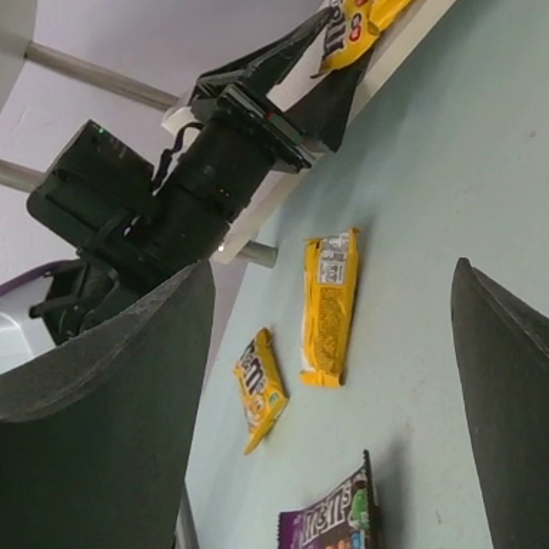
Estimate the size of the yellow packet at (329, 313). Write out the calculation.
Actual span ≈ 11.6 cm
Edges: (327, 386), (332, 238)
Span in pixels = √((332 − 327)² + (386 − 238)²) = 148 px
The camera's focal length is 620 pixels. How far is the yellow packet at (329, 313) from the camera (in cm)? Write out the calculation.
Distance from the camera = focal length × actual span / span in pixels = 620 × 11.6 / 148 = 48.6 cm
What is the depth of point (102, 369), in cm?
8.3
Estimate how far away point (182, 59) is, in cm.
84.5
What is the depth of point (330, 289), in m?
0.48
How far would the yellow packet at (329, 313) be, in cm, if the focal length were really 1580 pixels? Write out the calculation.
Distance from the camera = focal length × actual span / span in pixels = 1580 × 11.6 / 148 = 123.8 cm
